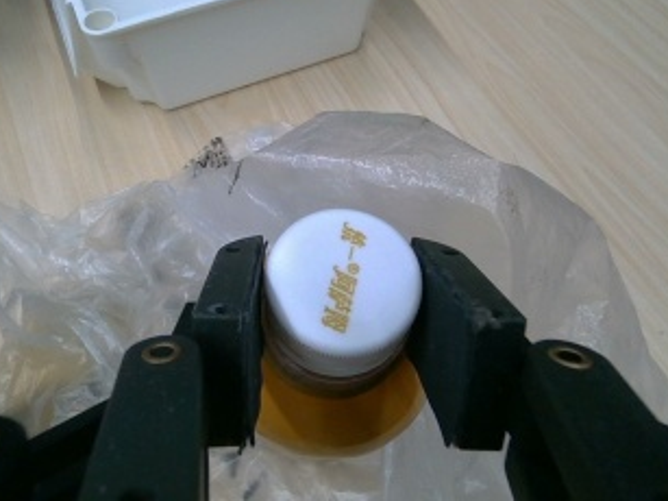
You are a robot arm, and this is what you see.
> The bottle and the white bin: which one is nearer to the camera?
The bottle, by the look of it.
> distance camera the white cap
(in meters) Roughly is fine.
0.07m or so.
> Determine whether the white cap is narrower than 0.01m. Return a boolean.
false
